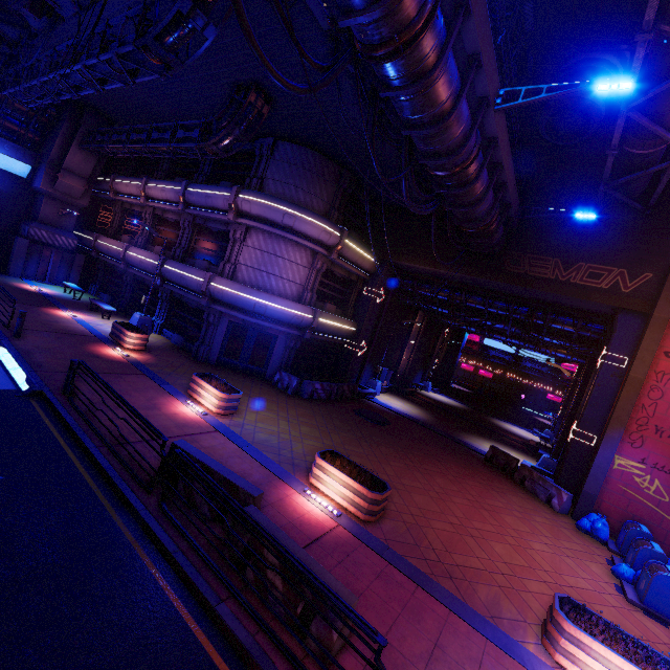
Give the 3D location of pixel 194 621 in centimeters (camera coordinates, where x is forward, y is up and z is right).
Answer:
(502, -429, -211)

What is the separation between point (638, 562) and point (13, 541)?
1573 centimetres

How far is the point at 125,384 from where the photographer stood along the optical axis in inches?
472

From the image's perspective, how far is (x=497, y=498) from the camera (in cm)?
1314

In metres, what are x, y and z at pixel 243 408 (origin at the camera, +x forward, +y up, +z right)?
(13.51, -2.98, -3.69)

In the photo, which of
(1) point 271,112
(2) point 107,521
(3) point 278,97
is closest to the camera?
(2) point 107,521

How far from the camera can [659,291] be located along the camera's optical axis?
14688 mm

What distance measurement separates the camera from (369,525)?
28.1ft

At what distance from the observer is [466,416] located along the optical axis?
29250 millimetres

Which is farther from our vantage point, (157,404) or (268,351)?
(268,351)

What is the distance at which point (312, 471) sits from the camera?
31.6 ft

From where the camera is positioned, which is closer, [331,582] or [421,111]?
[331,582]

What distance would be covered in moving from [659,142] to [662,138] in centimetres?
17

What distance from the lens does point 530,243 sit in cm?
1772

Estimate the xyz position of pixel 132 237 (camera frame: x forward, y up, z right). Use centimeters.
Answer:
(2508, 733, -1516)

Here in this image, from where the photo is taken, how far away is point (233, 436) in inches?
428

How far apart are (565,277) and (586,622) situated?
14.7 meters

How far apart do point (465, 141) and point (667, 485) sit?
14.4 m

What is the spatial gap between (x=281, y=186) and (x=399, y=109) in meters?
9.67

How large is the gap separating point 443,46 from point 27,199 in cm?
3178

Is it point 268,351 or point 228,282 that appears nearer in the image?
point 228,282

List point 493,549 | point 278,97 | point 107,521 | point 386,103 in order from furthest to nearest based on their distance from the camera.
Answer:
point 278,97, point 386,103, point 493,549, point 107,521

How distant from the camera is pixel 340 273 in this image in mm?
21344
